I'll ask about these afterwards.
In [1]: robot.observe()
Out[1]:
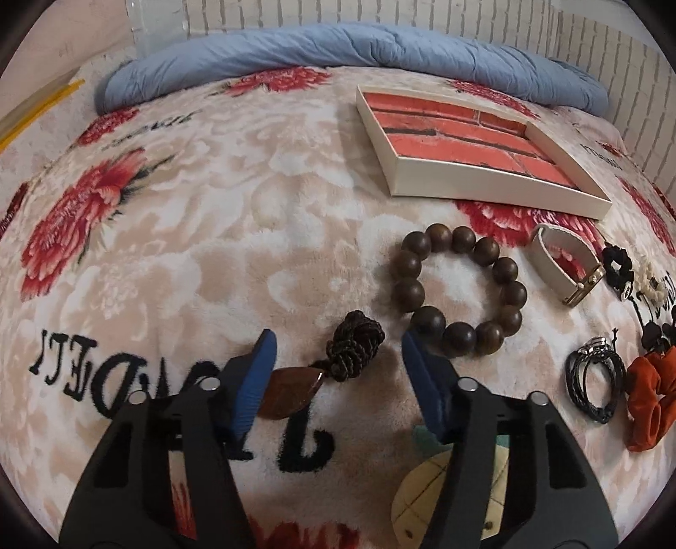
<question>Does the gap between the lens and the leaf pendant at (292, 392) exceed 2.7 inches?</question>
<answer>Yes.</answer>
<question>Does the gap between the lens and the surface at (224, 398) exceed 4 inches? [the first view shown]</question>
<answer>No.</answer>
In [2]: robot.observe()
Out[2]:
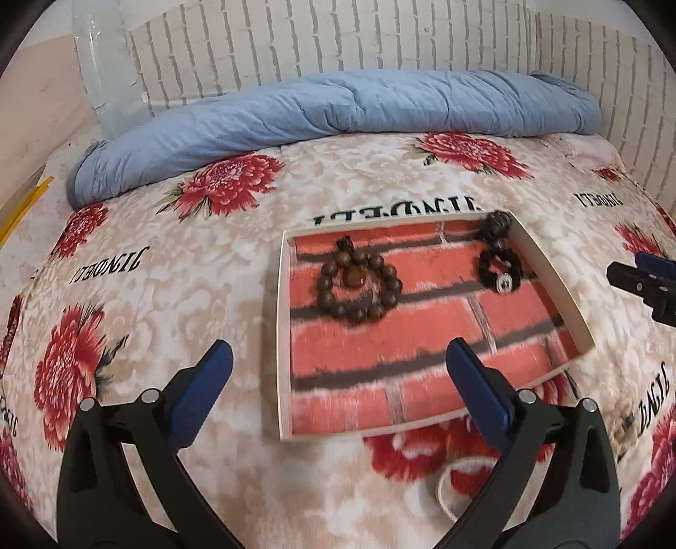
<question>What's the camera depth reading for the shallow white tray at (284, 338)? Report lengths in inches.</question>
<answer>9.3 inches.</answer>
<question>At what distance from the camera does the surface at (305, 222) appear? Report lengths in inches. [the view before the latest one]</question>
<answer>7.1 inches.</answer>
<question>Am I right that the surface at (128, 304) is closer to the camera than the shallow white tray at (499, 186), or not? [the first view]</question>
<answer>Yes.</answer>
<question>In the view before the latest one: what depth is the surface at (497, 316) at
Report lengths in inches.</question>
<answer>5.2 inches.</answer>
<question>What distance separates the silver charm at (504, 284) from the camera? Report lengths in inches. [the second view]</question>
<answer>10.5 inches.</answer>
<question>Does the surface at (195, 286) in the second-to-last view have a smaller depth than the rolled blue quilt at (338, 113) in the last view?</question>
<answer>Yes.</answer>
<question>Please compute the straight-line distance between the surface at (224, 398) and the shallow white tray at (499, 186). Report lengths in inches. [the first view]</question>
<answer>9.3 inches.</answer>
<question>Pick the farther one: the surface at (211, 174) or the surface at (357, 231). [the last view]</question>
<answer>The surface at (211, 174).</answer>
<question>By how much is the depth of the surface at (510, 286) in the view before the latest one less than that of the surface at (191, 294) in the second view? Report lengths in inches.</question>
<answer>6.3 inches.</answer>
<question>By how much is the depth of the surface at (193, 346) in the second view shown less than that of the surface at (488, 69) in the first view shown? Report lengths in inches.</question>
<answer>11.2 inches.</answer>
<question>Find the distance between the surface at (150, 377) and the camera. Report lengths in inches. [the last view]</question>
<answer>8.9 inches.</answer>
